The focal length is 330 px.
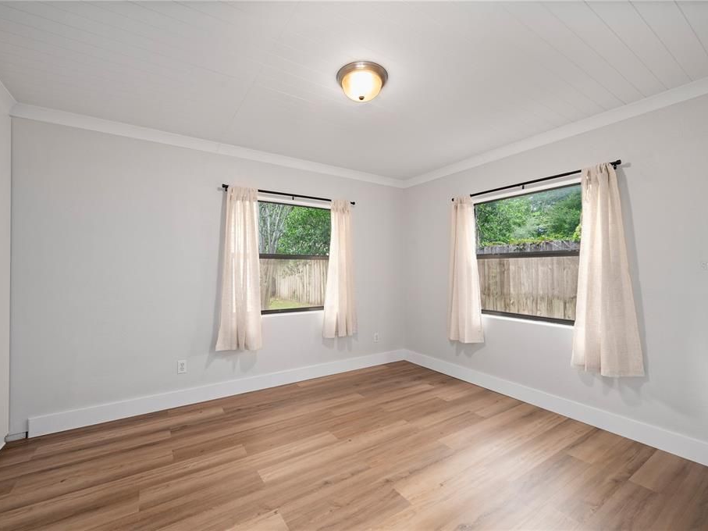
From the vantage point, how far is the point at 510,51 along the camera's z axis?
1.95 meters

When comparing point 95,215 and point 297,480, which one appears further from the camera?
point 95,215

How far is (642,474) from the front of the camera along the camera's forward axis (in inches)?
83.7

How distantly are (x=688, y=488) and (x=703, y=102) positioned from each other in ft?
8.08

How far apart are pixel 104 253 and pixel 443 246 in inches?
138

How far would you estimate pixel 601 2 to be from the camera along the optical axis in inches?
63.6

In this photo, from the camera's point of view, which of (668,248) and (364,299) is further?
(364,299)

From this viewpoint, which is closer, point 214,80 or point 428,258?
point 214,80

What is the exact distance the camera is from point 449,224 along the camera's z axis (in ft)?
13.3

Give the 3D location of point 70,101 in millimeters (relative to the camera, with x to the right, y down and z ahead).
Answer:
(-2138, -1233, 2448)

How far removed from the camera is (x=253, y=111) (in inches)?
104

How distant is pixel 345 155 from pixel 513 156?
5.73 ft

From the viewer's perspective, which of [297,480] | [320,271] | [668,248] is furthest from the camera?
[320,271]

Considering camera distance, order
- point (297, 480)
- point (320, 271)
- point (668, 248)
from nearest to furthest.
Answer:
point (297, 480) < point (668, 248) < point (320, 271)

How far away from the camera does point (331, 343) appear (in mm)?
4084

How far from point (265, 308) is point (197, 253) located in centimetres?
93

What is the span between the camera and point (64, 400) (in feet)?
8.56

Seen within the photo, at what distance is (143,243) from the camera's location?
2.94 metres

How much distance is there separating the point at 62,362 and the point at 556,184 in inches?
177

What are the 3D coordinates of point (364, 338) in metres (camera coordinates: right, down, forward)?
(0.14, 0.96, 4.38)

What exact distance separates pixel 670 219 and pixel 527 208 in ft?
3.74

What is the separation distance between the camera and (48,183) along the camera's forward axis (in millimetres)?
2572

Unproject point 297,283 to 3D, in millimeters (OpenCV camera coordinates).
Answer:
(-673, 209, 3930)
